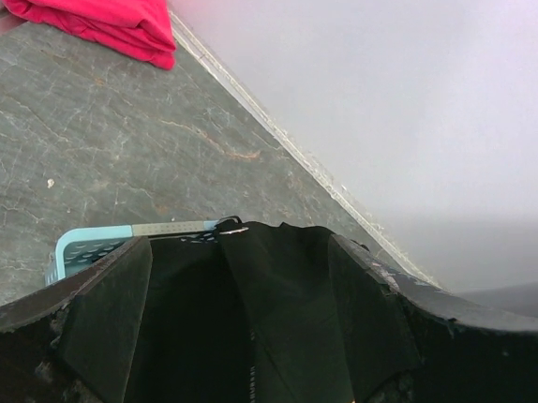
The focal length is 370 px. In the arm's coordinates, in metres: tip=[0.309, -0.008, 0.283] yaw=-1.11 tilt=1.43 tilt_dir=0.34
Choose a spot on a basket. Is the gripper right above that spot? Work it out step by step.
Basket: pixel (81, 246)
Going straight down, the gripper lands at: (53, 331)
Offset right in the picture ≈ -0.010 m, ignoring height (the point only appears right of the landing spot because of the viewpoint)
Offset up in the picture ≈ 0.059 m
Picture right, in the arm's axes = (cos(yaw), sin(yaw)) = (cos(-1.11), sin(-1.11)) = (0.445, -0.896)
Picture up, in the arm's axes = (-sin(yaw), cos(yaw)) = (0.896, 0.445)
Move = offset right · picture right + offset up · picture up = -0.010 · (0.445, -0.896) + 0.059 · (0.896, 0.445) = (0.048, 0.035) m
New position = tip + move = (0.309, -0.008) + (0.048, 0.035) = (0.357, 0.027) m
Distance to move = √(0.048² + 0.035²) = 0.059 m
Lined up (within 0.02 m)? 0.059 ≥ 0.02, so no
